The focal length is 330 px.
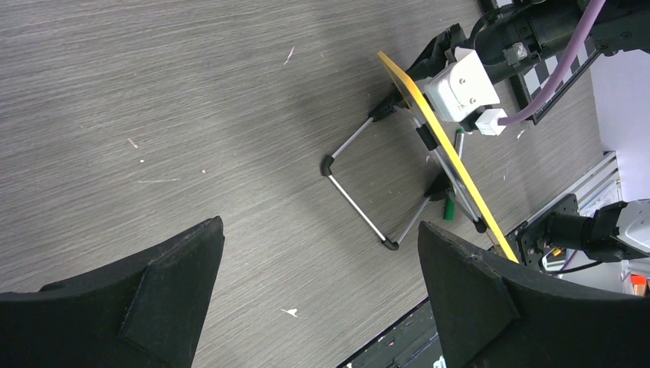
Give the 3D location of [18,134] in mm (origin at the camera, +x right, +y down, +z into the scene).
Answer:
(-247, -42, 264)

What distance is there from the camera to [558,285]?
75 millimetres

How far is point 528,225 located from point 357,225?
37.7cm

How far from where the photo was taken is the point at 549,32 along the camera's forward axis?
29.7 centimetres

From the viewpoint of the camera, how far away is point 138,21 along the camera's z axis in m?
0.301

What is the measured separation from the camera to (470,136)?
1.714ft

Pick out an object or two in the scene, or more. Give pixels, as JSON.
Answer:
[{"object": "green marker", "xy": [451, 205]}, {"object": "yellow-orange strip", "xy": [460, 172]}]

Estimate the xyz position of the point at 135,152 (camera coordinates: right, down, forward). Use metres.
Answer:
(-0.175, -0.031, 0.304)

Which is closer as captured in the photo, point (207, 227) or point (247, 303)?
point (207, 227)

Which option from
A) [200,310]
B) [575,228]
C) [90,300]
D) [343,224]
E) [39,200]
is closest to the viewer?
[90,300]

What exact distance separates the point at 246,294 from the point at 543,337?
1.094 feet

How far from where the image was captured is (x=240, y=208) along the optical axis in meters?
0.353

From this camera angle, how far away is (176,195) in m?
0.322

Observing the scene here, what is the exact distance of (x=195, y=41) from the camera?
325 mm

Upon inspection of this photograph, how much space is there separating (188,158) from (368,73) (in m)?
0.244

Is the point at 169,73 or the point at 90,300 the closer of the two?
the point at 90,300

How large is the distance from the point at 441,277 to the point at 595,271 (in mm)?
852

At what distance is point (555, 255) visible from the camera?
2.086ft
